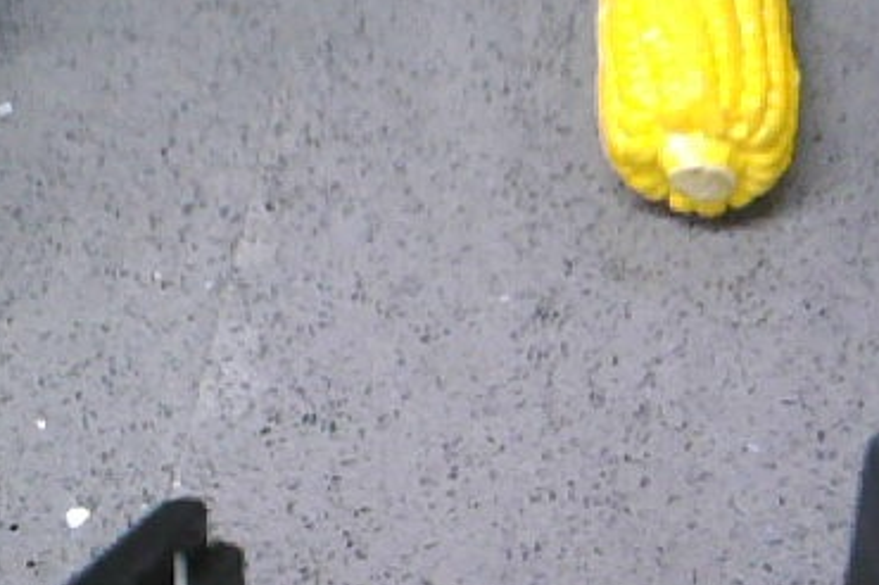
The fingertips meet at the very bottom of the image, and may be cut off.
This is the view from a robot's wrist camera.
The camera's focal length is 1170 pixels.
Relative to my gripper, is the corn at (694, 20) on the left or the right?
Right.
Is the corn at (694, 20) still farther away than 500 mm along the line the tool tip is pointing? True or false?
False.
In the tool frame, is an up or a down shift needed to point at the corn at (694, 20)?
Up.
